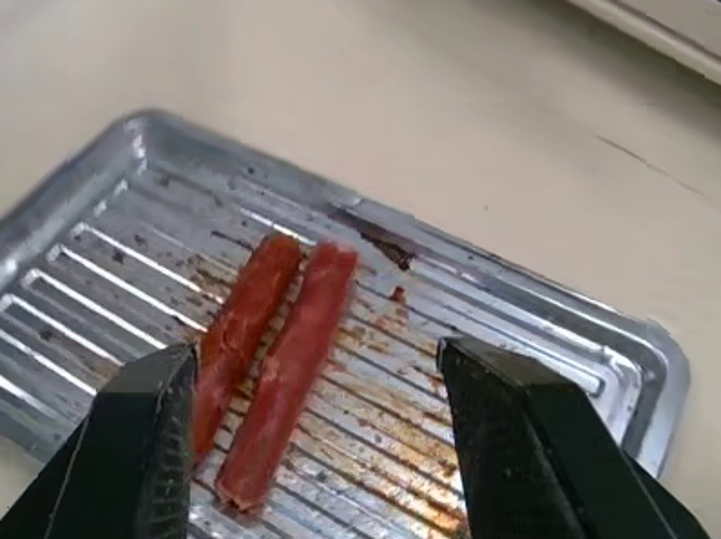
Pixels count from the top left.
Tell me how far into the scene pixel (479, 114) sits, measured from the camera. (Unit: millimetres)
Somewhere near 306 mm.

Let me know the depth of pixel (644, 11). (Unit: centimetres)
Looks like 29.8 cm.

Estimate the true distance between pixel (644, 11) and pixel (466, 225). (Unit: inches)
roughly 4.6 in

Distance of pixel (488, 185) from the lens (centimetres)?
Looks like 28.3 cm.

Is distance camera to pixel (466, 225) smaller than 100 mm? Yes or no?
no

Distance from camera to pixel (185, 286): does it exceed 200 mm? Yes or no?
yes

